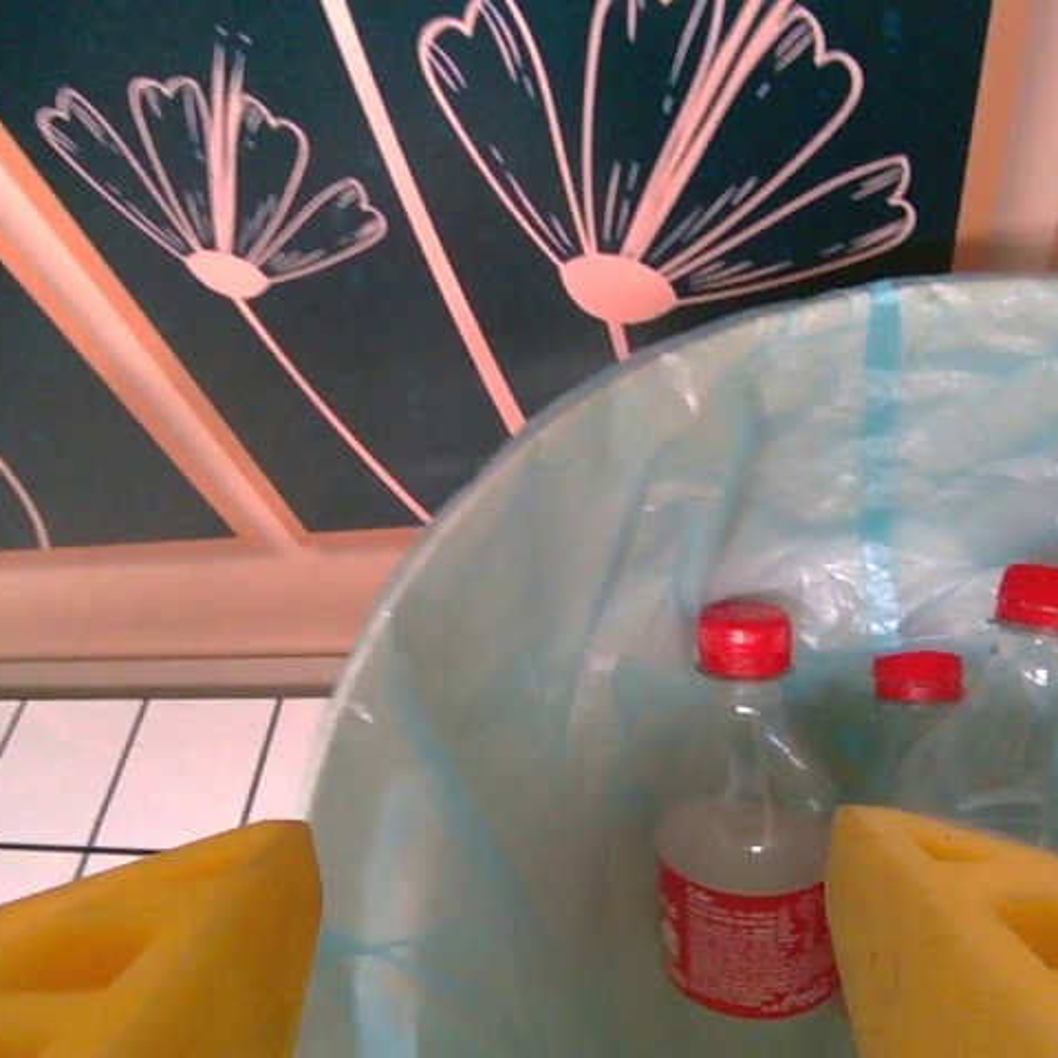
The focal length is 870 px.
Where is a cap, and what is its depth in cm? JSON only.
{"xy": [741, 633], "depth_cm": 26.6}
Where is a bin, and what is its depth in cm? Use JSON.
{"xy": [854, 452], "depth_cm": 23.9}
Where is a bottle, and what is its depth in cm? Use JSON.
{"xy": [1017, 765], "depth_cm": 25.5}
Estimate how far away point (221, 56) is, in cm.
26.3
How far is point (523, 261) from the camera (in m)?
0.315
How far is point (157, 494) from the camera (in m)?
0.456
